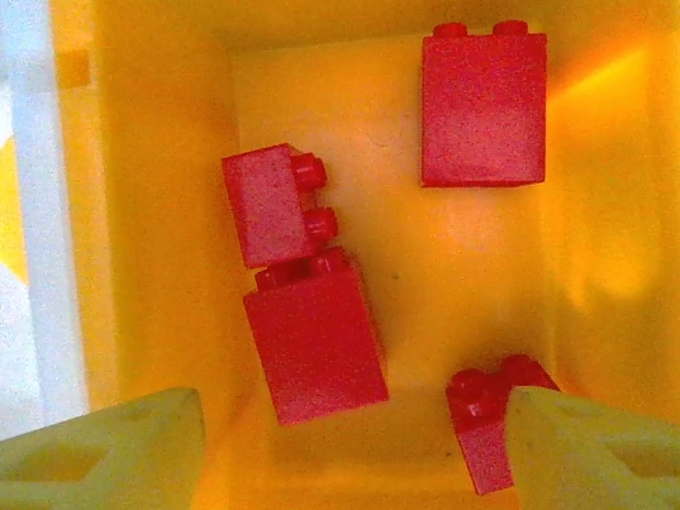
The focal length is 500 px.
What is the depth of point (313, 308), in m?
0.13
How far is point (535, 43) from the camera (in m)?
0.13
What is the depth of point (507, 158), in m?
0.13
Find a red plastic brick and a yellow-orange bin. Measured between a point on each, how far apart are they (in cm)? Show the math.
Red plastic brick: at (484, 98), depth ~ 12.7 cm
Yellow-orange bin: at (227, 37), depth ~ 14.4 cm
Difference across the image ~ 7.4 cm
Depth difference = 14.4 - 12.7 = 1.7 cm
Total distance = sqrt(difference across the image**2 + depth difference**2) = sqrt(7.4**2 + 1.7**2) = 7.6 cm
